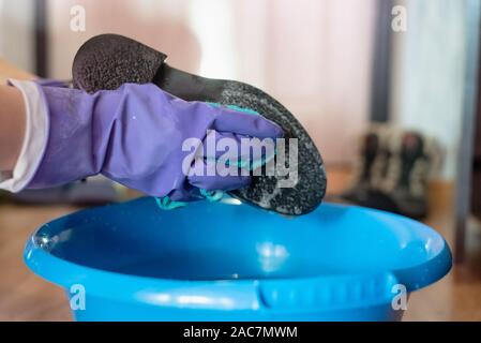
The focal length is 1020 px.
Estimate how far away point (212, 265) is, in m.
1.23
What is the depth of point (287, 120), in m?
0.99
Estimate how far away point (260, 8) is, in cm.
119.9
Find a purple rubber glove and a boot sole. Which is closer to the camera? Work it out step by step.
Purple rubber glove: at (137, 139), depth ≈ 87.5 cm
Boot sole: at (186, 86), depth ≈ 99.3 cm
Compare the depths: 87.5 < 99.3
Closer: purple rubber glove
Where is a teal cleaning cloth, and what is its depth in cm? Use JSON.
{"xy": [216, 194], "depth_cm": 96.0}
